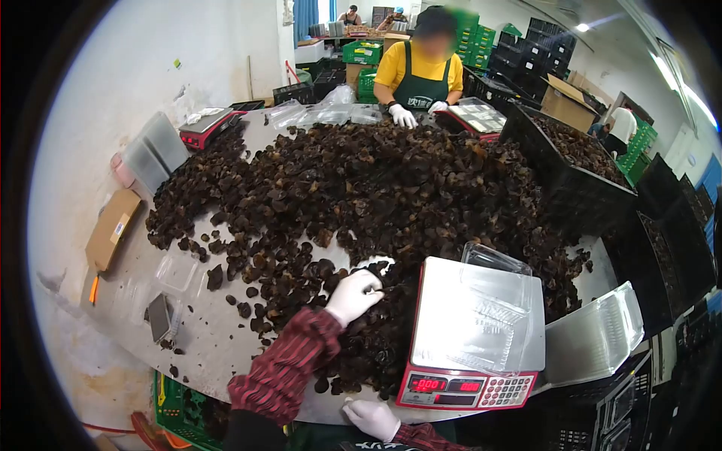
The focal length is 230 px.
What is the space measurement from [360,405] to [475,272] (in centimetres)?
35.7

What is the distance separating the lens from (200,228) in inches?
23.71

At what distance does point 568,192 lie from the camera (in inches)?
20.98

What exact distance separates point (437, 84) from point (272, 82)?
187.6cm

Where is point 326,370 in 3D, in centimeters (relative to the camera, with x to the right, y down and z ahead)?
(-11.1, 27.0, 40.4)

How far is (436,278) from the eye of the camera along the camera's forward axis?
44.6 cm

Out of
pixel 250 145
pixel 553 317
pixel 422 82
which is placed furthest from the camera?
pixel 422 82

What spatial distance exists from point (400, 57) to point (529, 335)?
3.924 feet

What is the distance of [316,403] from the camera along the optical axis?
1.236 ft

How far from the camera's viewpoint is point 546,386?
1.240 ft

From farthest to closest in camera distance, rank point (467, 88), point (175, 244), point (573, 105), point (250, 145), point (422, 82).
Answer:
point (573, 105), point (467, 88), point (422, 82), point (250, 145), point (175, 244)

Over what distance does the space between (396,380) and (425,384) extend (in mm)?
75

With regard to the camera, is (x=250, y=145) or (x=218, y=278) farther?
(x=250, y=145)

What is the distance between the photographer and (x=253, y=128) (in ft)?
3.092

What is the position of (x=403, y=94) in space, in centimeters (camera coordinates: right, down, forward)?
(11.1, -72.4, 100.2)

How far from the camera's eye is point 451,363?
35.0 cm

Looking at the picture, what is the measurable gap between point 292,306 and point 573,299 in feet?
2.679

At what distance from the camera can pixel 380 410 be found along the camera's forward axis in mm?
335

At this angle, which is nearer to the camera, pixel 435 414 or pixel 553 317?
pixel 435 414

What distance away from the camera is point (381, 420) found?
1.048ft

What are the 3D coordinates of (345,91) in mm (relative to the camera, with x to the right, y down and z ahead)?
(-412, -1655, 2218)

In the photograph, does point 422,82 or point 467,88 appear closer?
point 422,82

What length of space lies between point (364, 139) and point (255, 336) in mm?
593
